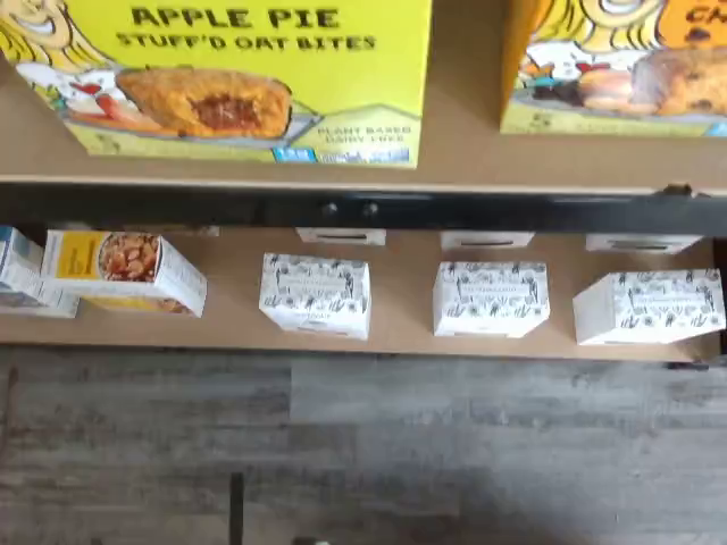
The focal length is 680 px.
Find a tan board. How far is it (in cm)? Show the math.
Pixel: (233, 323)
Endpoints: (359, 350), (361, 248)
Apparent size = √((361 - 359)² + (350 - 248)²) = 102 px
Physical size ≈ 14.6 cm
Distance = focal length · physical size / apparent size = 680 · 14.6 / 102 = 97.3 cm
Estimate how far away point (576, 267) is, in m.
0.954
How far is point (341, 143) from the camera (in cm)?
29.3
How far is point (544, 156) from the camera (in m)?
0.315
